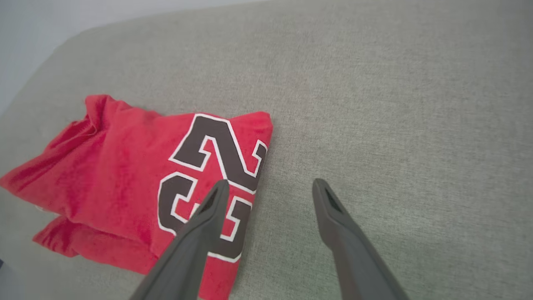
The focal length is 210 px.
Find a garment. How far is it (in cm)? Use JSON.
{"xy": [125, 174], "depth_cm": 16.9}
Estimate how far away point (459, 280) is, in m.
0.126
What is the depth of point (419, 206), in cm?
14.7
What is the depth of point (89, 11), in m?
0.627
